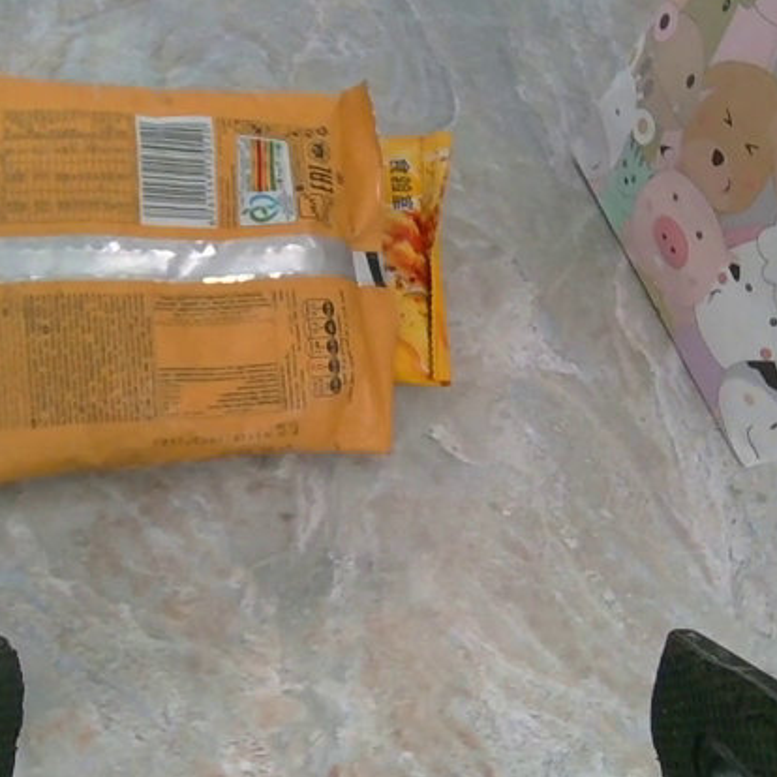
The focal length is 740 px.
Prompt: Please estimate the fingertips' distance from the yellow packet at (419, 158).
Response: 306mm

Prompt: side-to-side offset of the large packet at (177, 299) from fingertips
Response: 59mm left

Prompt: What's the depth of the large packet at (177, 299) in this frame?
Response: 278mm

